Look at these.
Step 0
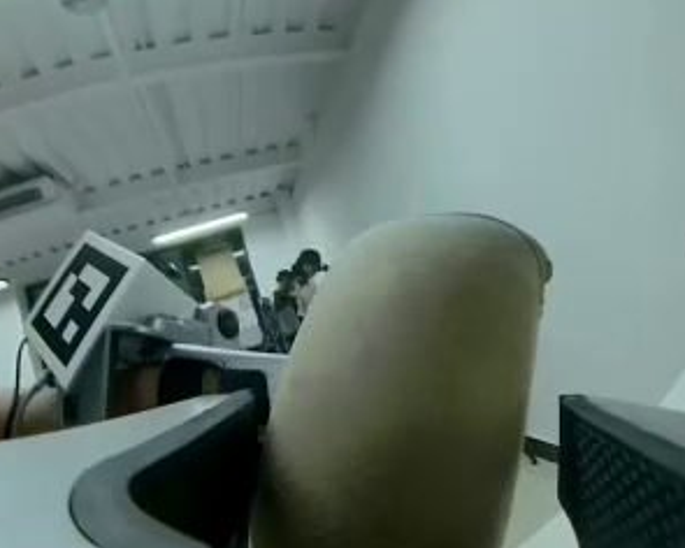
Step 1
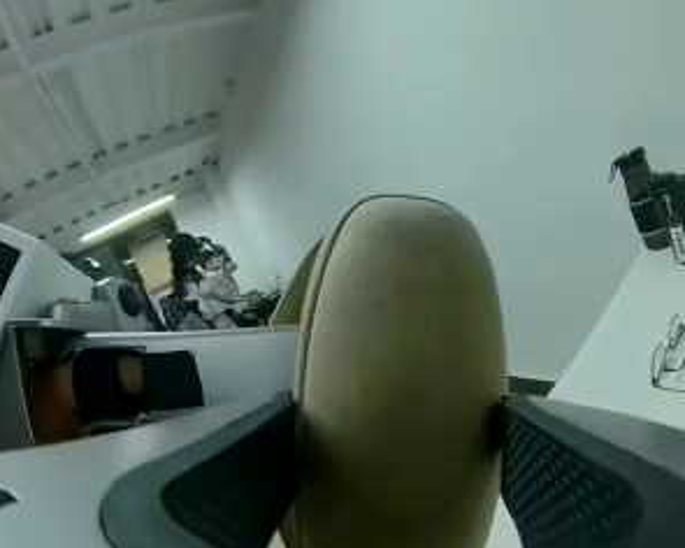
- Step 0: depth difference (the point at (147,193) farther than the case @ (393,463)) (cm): 350.4
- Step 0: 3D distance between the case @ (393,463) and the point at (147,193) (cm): 420.1
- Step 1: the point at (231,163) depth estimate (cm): 418.1
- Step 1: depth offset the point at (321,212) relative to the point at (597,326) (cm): 199.6
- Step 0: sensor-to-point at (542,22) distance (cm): 83.6
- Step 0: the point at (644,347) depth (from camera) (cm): 90.3
